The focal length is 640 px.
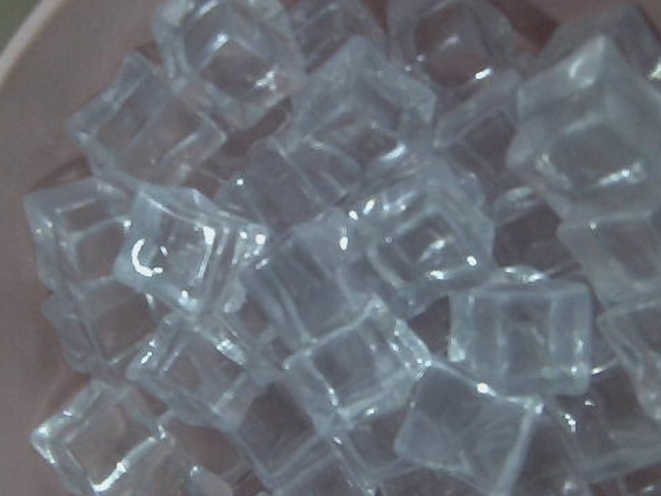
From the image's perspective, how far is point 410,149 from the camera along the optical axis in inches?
5.45

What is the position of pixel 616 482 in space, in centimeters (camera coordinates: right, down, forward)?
(6.4, 5.2, 14.5)

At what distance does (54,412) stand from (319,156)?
92 mm

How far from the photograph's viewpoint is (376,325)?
5.36 inches

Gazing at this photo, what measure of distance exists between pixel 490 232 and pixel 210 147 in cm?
6.4

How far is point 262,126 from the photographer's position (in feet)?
0.472

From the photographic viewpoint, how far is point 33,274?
6.10 inches

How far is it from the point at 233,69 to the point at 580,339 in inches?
3.53

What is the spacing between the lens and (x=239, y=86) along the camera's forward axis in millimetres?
139

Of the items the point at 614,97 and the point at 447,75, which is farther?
the point at 447,75

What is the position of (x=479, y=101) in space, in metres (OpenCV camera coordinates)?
(0.031, -0.030, 0.137)

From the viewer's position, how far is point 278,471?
0.151 meters

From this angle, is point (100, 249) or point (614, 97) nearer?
point (614, 97)

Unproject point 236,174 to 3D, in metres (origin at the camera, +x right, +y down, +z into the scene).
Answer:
(-0.021, -0.017, 0.145)

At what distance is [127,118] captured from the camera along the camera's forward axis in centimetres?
14.3

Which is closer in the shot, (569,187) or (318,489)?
(569,187)

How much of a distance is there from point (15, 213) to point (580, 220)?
0.405 feet

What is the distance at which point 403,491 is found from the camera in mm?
145

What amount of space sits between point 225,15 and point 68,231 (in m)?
0.060

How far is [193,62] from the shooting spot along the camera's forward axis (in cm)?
13.7
